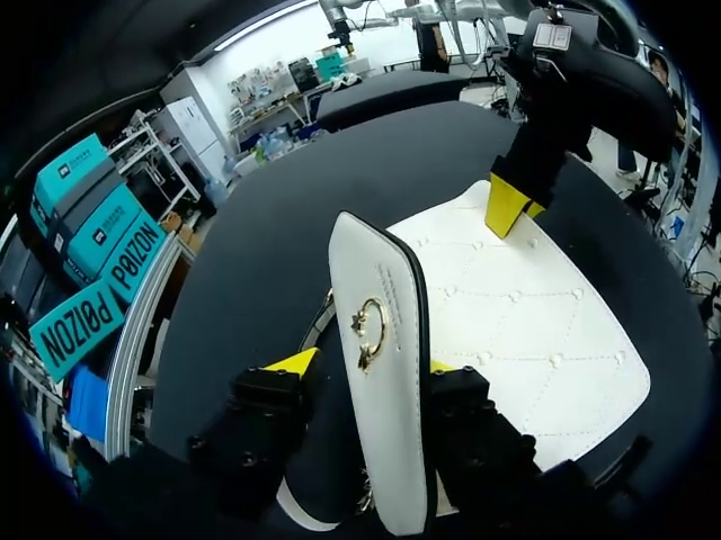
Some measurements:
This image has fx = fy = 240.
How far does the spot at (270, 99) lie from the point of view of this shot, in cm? Roughly 361 cm.
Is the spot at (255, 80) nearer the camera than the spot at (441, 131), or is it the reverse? The spot at (441, 131).
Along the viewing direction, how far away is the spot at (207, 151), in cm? Roughly 325 cm.
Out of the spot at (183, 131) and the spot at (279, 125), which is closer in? The spot at (183, 131).
